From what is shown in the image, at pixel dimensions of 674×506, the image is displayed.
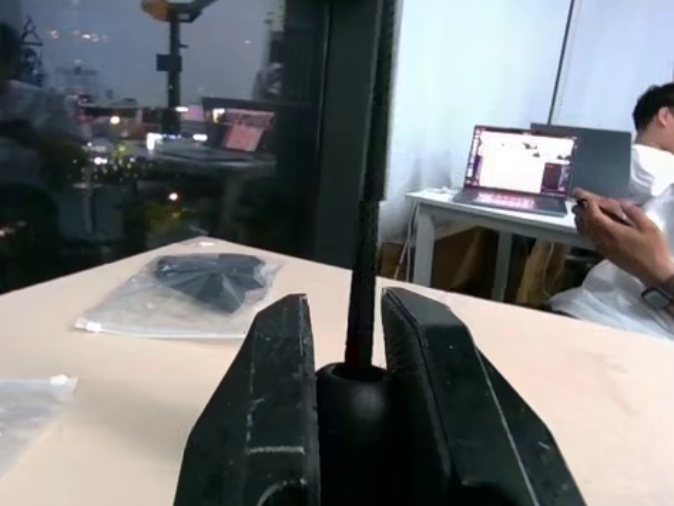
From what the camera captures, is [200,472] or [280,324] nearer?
[200,472]

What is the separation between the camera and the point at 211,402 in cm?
6.9

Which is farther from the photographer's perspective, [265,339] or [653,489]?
[653,489]

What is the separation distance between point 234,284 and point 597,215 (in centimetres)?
63.9

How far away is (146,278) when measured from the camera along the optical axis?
0.647 m

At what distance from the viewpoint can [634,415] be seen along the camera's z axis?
0.469 m

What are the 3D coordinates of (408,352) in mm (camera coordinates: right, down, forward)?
(10, 14, 78)

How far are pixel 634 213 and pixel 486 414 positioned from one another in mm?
990

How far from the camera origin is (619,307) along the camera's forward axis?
97.4 centimetres

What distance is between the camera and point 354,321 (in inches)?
3.77

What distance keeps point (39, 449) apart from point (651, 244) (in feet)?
2.971

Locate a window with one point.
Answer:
(50, 109)

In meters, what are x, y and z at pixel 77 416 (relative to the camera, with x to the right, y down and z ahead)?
(-0.180, 0.114, 0.380)

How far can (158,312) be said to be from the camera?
1.830ft

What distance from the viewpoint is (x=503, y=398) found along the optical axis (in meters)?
0.069

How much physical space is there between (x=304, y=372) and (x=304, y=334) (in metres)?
0.011

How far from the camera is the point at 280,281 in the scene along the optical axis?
2.268ft

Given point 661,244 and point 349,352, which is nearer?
point 349,352
